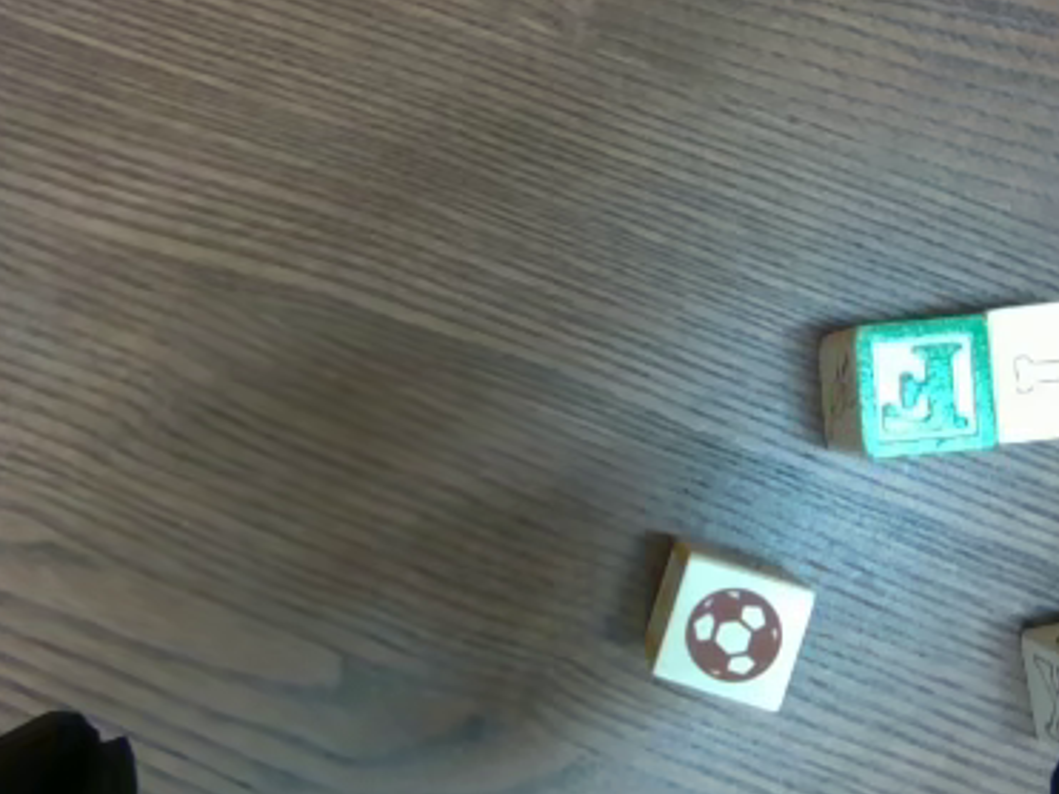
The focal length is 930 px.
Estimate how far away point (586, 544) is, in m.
0.241
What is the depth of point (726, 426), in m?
0.241
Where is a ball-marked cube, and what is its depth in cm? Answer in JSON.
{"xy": [729, 624], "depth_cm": 21.1}
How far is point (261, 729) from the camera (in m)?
0.243
